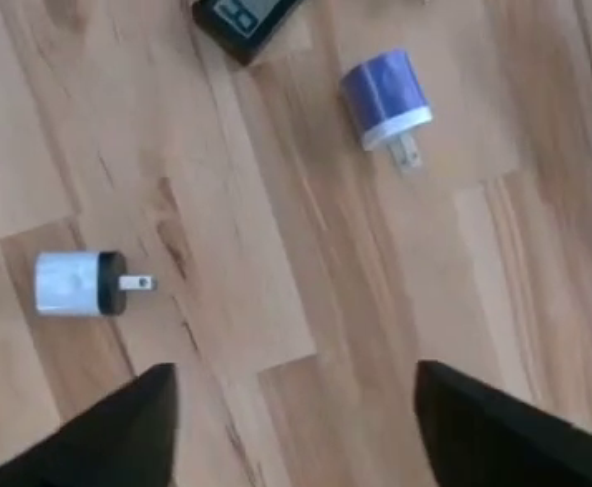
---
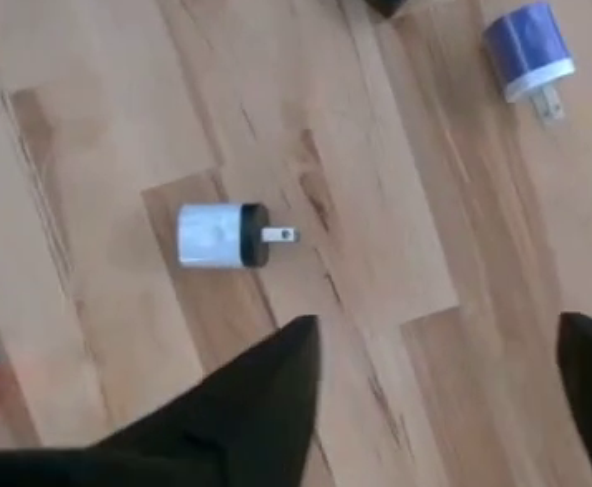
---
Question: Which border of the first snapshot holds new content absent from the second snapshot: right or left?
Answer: right

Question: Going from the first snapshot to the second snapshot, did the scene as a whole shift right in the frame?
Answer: yes

